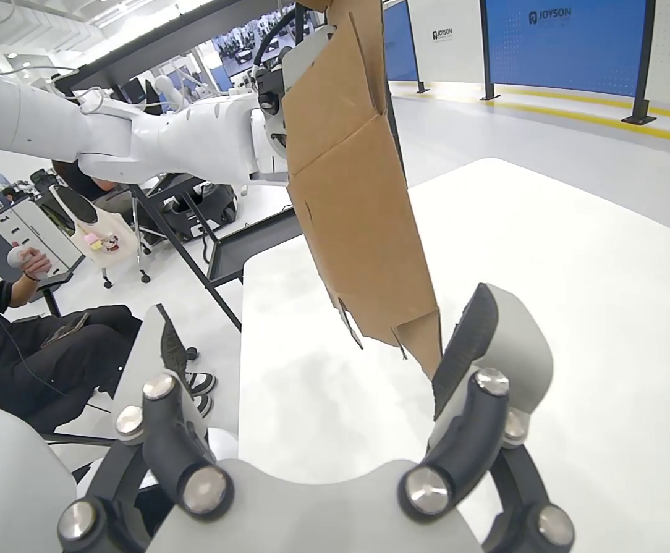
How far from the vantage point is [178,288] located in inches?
67.58

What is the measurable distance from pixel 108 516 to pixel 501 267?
448 millimetres

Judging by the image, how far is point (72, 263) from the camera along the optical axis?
2.352m

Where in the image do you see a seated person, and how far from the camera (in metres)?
(16, 330), 0.827 metres

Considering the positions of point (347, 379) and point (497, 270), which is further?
point (497, 270)

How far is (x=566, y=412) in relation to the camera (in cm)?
25.9

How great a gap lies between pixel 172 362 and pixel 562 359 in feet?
1.140

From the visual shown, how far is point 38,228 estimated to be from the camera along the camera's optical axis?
2105 millimetres

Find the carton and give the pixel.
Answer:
(350, 182)

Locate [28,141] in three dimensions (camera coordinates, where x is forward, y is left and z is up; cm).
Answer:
(34.1, 38.7, 16.9)

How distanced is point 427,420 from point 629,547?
0.538ft

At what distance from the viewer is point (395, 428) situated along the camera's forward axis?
0.980 ft

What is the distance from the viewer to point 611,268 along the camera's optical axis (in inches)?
13.71

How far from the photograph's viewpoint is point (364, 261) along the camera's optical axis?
0.177 meters

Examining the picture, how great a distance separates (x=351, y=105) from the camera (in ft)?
0.395

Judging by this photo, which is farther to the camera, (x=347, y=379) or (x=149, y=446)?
(x=347, y=379)

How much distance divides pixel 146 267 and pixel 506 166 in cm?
225.2

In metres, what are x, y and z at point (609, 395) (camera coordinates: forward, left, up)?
(0.256, -0.243, -0.106)

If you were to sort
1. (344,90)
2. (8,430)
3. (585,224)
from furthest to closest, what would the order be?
1. (585,224)
2. (8,430)
3. (344,90)
